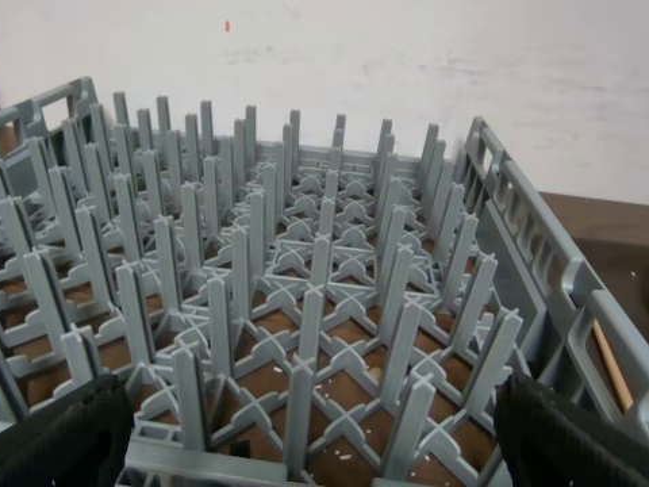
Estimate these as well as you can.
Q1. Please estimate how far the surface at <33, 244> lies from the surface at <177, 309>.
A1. 11.4 cm

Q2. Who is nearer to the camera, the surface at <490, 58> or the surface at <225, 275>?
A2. the surface at <225, 275>

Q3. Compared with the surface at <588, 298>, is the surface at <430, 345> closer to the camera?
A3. no

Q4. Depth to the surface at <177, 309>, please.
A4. 31.7 cm

